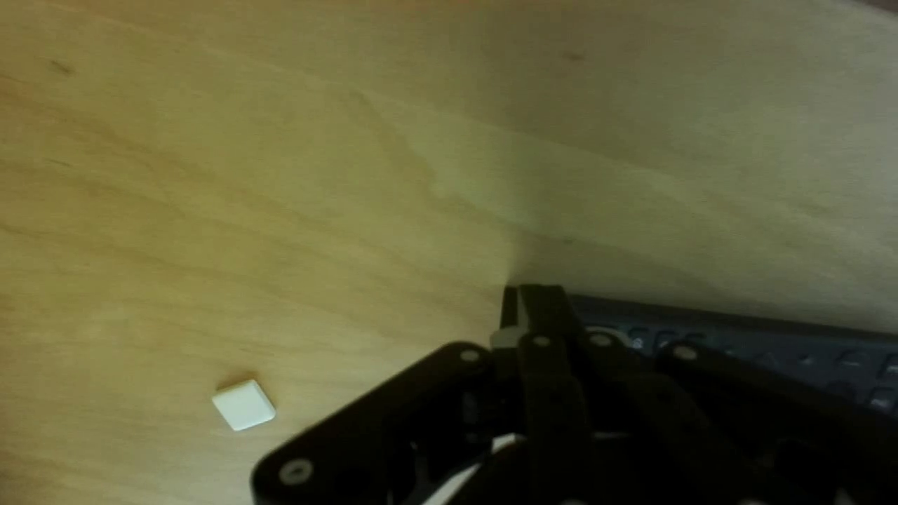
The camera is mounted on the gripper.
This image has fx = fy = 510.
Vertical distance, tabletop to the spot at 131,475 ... 0.0 centimeters
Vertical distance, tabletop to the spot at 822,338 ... 1.6 centimeters
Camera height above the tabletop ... 16.9 centimeters
